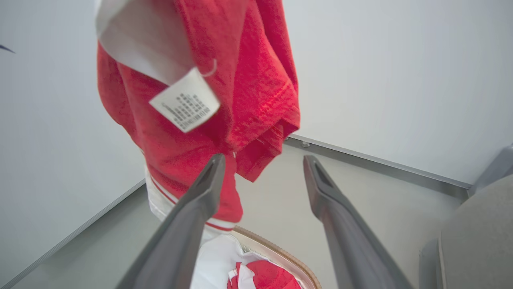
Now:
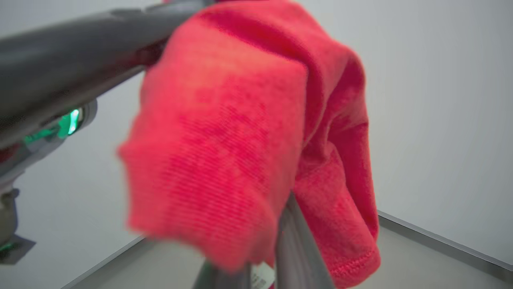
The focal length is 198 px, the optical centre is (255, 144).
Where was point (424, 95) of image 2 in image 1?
[381, 28]
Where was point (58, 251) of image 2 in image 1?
[36, 215]
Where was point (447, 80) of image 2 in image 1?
[401, 10]
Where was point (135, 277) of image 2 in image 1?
[123, 234]
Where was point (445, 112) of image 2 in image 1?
[400, 43]
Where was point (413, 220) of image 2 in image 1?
[374, 151]
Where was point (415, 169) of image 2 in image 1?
[375, 103]
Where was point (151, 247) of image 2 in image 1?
[134, 207]
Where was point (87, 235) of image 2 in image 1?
[65, 198]
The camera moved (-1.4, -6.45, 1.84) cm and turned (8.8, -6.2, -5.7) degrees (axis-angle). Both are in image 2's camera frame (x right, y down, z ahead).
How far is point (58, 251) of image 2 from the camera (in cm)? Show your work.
In image 1: (36, 215)
Lens distortion: too large to triangulate
Depth by eye: about 42.5 cm
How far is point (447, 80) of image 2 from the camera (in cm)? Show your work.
In image 1: (401, 10)
Lens distortion: too large to triangulate
Depth by eye: about 42.3 cm
